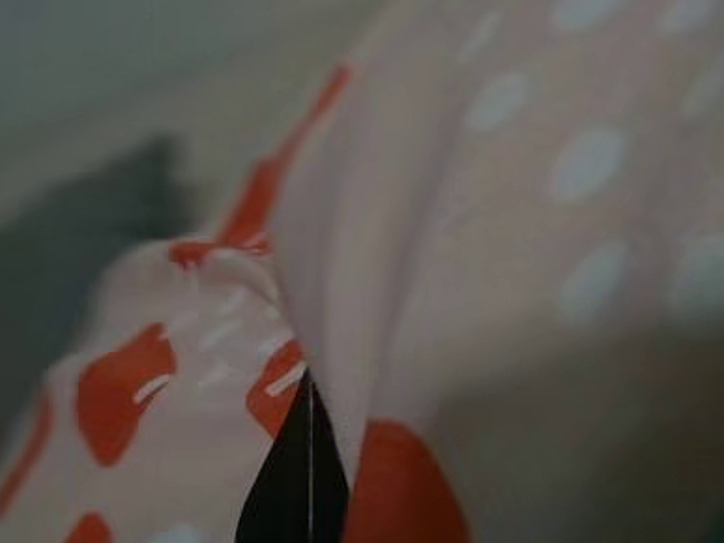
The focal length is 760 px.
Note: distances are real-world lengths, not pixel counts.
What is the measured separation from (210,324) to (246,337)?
0.02 m

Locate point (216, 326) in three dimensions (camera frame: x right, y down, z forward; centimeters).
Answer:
(-2.9, 1.1, 15.1)

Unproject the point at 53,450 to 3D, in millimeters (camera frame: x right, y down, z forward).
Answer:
(-61, 35, 147)

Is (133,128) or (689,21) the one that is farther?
(133,128)

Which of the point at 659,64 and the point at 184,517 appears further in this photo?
the point at 184,517

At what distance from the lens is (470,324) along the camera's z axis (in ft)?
0.22

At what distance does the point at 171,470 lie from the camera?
4.70 inches

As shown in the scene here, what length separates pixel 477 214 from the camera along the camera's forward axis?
7.1cm

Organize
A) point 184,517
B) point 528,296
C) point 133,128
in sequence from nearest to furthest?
point 528,296, point 184,517, point 133,128

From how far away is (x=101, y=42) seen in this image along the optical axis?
85.3 centimetres

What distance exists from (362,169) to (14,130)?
0.98 metres

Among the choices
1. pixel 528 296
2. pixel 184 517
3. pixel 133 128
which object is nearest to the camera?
pixel 528 296

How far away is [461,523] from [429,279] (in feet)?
0.07

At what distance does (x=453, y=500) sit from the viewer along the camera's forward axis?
0.07m

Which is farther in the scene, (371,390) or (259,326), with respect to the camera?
(259,326)

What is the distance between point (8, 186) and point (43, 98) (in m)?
0.12

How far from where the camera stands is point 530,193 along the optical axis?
0.232 feet

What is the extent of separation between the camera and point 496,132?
0.249 ft

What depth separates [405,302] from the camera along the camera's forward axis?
0.231ft

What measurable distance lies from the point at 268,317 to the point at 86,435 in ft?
0.15

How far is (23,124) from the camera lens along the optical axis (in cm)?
93.6

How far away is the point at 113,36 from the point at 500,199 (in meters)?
0.87

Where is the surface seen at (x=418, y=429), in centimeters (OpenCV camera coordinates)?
(0.5, 1.4, 6.6)
